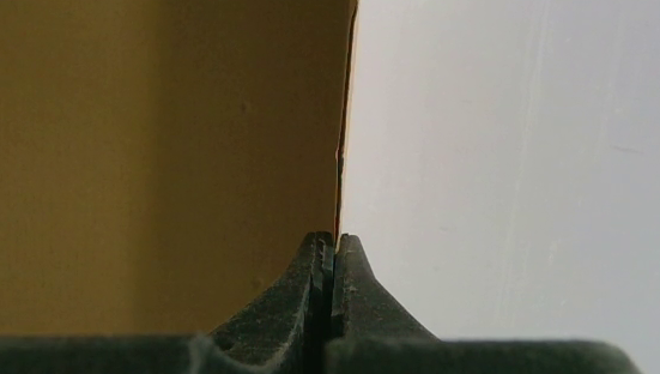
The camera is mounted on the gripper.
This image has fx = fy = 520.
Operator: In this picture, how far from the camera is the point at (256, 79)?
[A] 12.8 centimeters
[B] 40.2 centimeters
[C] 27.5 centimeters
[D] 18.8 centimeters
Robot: D
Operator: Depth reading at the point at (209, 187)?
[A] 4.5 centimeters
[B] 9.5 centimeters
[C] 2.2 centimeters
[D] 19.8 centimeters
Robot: D
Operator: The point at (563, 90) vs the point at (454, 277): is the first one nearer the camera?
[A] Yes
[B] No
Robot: A
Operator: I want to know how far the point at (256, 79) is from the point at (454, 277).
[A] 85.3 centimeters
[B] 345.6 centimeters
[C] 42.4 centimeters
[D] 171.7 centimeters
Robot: C
